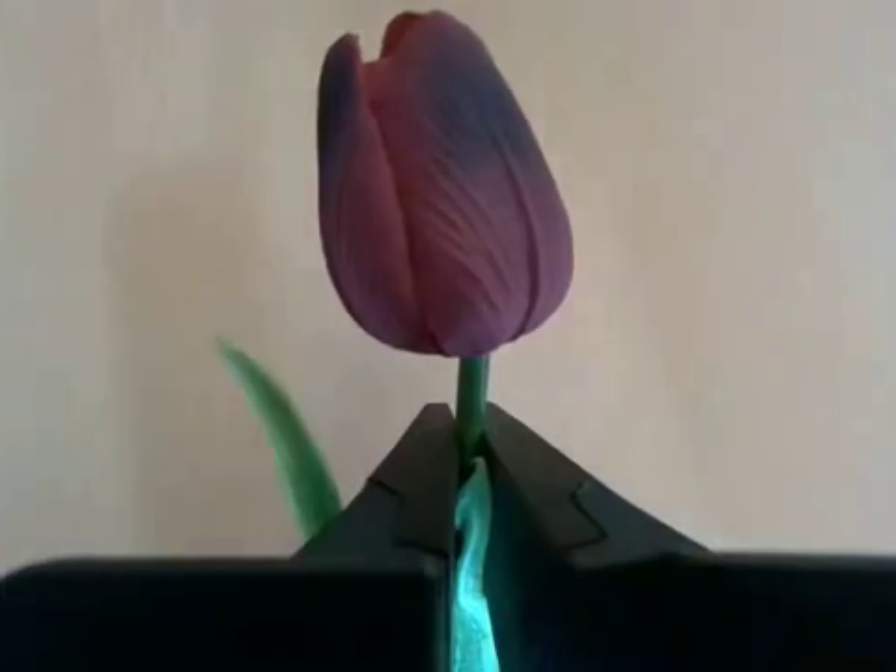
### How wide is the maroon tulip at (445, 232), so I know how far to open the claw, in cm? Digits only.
3.4

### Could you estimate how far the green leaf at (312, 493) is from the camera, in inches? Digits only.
6.2

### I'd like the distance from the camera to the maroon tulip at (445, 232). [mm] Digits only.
81

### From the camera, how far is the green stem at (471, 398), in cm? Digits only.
9.8

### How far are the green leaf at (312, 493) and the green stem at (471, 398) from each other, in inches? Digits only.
3.0

